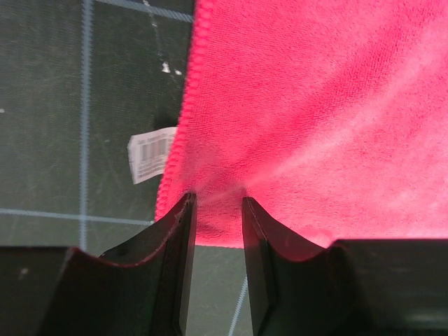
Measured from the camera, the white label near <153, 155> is 0.143 metres away.
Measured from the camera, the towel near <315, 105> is 0.138 metres away.
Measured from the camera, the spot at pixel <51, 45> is 0.117 metres away.
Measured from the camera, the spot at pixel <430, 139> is 0.153 metres away.
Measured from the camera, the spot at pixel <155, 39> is 0.122 metres away.
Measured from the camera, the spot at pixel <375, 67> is 0.133 metres away.
